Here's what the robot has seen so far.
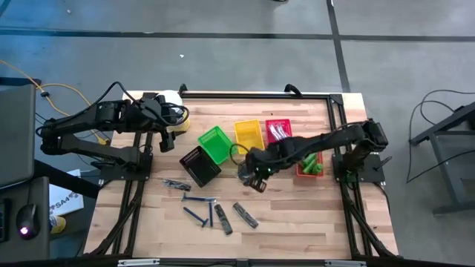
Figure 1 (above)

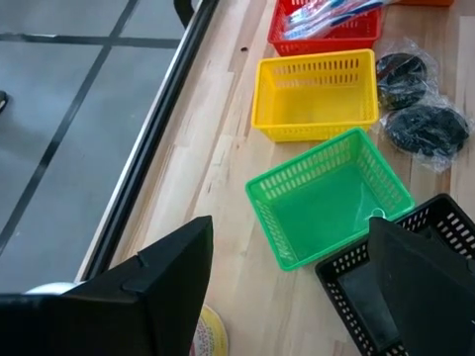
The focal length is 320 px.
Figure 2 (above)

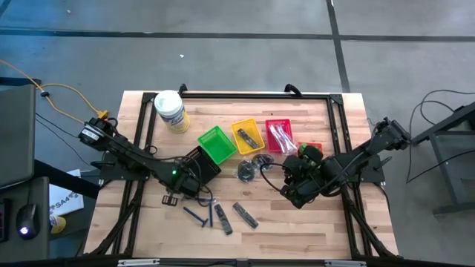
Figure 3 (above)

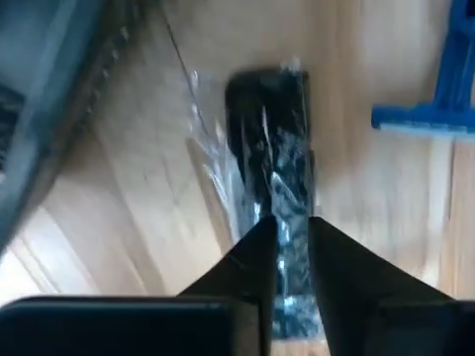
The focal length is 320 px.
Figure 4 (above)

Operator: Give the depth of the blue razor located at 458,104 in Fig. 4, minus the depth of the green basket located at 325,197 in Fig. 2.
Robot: -314 mm
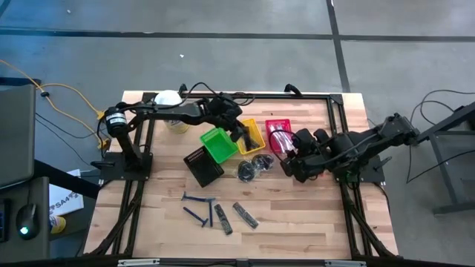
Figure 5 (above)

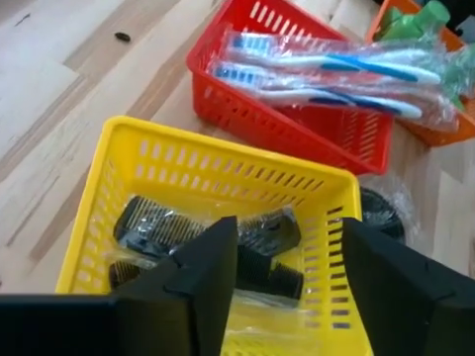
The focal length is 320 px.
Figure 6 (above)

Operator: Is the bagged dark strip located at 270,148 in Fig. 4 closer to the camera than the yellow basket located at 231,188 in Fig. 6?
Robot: yes
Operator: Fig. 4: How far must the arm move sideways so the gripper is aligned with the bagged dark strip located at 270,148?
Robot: left: 8 mm
